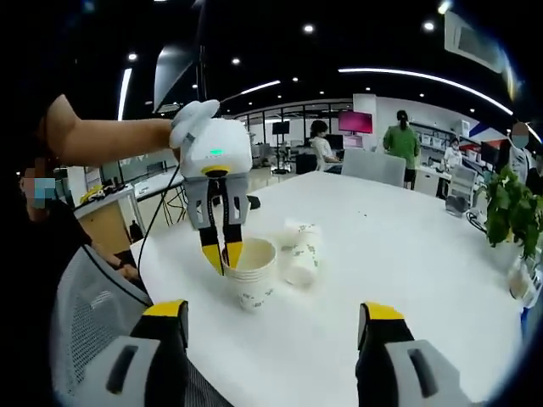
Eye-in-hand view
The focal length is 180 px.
1. What's the as-the-crow-flies distance from the point at (200, 119) to the point at (181, 292)? (in millimeters) Digits only.
294
2. Depth reading at the point at (200, 119)? (in millimeters) Digits only.
136
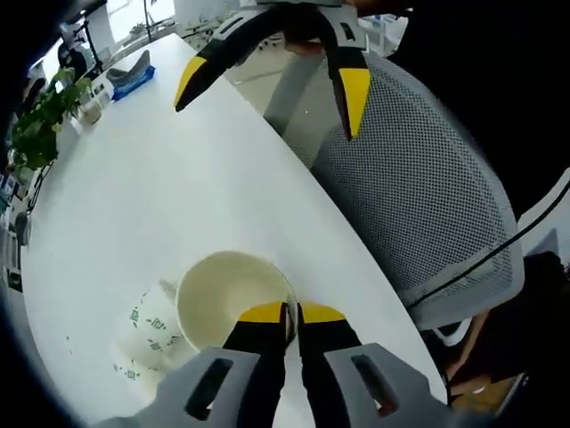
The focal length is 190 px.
3. What's the as-the-crow-flies distance from the point at (372, 217) to the point at (177, 264)? (in millimeters) Digits only.
266
4. Depth reading at the point at (212, 80)? (in millimeters) Digits only.
120
